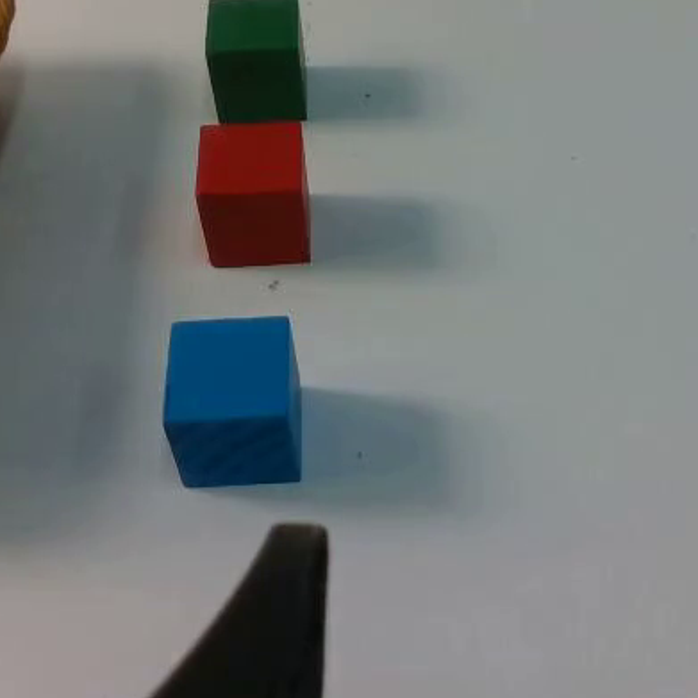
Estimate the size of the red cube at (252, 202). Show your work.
Physical size ≈ 6.7 cm
Edge pixels: (249, 125), (256, 264)
Size in pixels = √((256 − 249)² + (264 − 125)²) = 139 px
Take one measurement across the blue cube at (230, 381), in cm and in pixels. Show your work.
Physical size ≈ 6.7 cm
Edge pixels: (229, 320), (234, 485)
Size in pixels = √((234 − 229)² + (485 − 320)²) = 165 px
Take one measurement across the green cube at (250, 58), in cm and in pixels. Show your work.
Physical size ≈ 4.9 cm
Edge pixels: (208, 61), (302, 56)
Size in pixels = √((302 − 208)² + (61 − 56)²) = 94 px
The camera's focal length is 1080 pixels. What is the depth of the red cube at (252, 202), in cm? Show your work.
Depth = focal length × physical size / size in pixels = 1080 × 6.7 / 139 = 52.1 cm
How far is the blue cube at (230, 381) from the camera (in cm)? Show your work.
Depth = focal length × physical size / size in pixels = 1080 × 6.7 / 165 = 43.9 cm
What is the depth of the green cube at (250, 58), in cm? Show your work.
Depth = focal length × physical size / size in pixels = 1080 × 4.9 / 94 = 56.3 cm
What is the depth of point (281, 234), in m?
0.513
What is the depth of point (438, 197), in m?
0.559
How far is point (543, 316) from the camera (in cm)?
50.2
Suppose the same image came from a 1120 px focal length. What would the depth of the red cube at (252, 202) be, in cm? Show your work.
Depth = focal length × physical size / size in pixels = 1120 × 6.7 / 139 = 54.0 cm
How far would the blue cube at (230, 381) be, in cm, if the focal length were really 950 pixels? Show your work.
Depth = focal length × physical size / size in pixels = 950 × 6.7 / 165 = 38.6 cm
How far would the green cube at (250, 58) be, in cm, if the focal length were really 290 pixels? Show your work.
Depth = focal length × physical size / size in pixels = 290 × 4.9 / 94 = 15.1 cm
